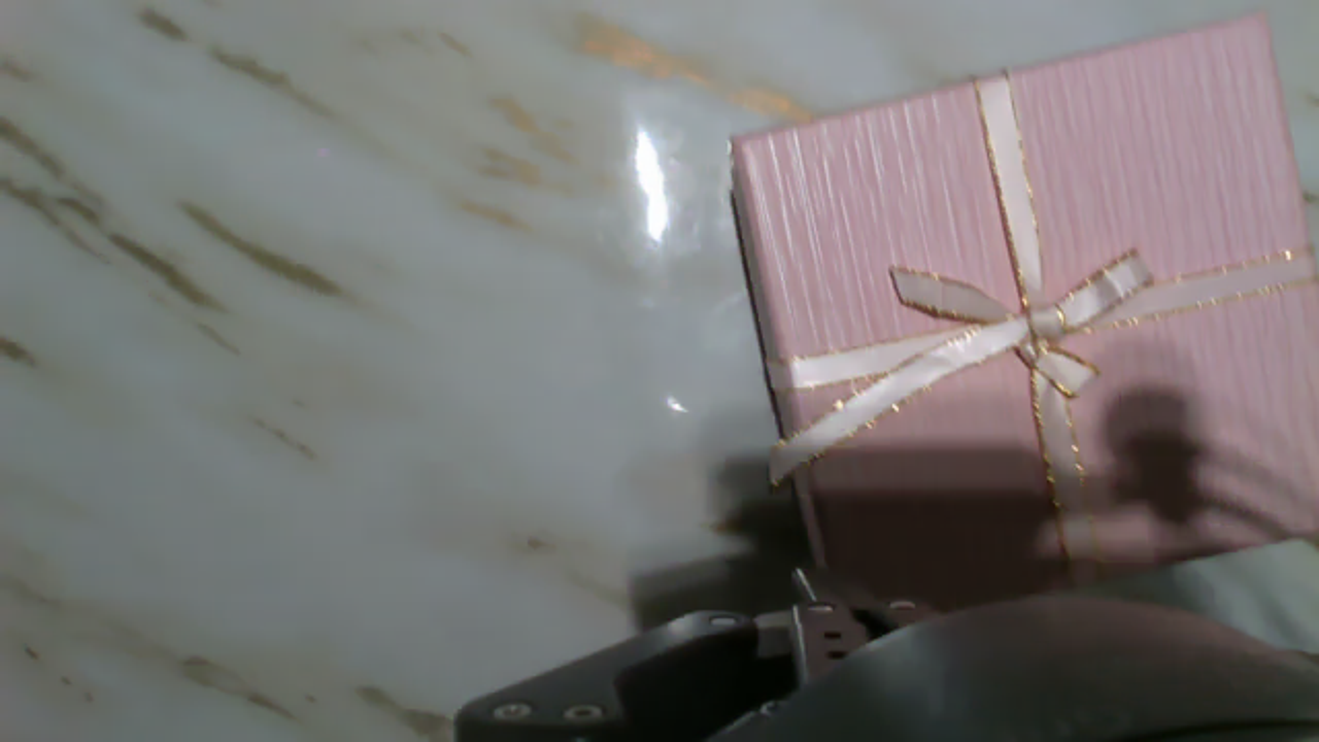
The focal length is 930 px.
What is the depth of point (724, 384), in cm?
34.2
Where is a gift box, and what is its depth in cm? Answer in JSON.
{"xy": [1027, 250], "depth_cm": 24.4}
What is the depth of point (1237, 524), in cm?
25.4
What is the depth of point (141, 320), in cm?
35.0
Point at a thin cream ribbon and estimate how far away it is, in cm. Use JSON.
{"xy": [1120, 297], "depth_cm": 24.5}
